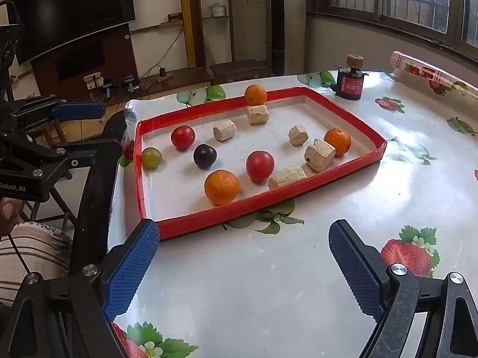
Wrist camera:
To reach the wood chunk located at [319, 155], the green grape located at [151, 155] would have to move horizontally in the image, toward the right.
To reach the tray located at [172, 197], the wood chunk would have to move horizontally in the image, toward the left.
